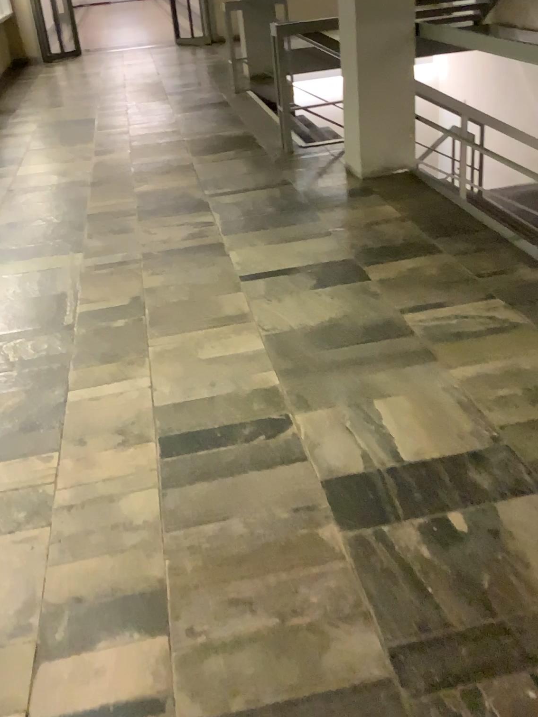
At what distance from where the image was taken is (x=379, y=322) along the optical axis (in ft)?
9.87

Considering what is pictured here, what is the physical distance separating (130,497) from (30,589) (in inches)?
15.3

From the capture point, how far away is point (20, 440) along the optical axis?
8.28 ft

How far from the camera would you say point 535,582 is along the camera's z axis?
1.78 metres

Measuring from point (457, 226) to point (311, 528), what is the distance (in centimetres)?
235

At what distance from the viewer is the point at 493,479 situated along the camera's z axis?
2115 millimetres

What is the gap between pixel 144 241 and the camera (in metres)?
4.11

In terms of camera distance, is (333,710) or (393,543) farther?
(393,543)

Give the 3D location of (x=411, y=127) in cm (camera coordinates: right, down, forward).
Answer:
(90, -147, 470)

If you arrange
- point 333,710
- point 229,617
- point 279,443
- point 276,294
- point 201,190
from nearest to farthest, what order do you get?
point 333,710, point 229,617, point 279,443, point 276,294, point 201,190

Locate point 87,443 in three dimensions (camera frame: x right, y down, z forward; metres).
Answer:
(-0.59, 0.27, 2.46)

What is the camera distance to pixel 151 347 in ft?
9.86

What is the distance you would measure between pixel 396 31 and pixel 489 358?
265 centimetres

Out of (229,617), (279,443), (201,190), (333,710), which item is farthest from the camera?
(201,190)

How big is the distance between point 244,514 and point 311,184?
307cm

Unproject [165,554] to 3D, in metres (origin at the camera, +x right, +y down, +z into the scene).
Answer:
(-0.27, 0.51, 1.99)

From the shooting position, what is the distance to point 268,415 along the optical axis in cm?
251

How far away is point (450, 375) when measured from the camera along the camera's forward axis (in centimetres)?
261

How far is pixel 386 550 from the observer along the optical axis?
1.92 m

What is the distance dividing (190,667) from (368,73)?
153 inches

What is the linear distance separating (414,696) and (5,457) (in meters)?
1.49

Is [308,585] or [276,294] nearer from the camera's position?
[308,585]

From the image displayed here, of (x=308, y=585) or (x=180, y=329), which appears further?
(x=180, y=329)
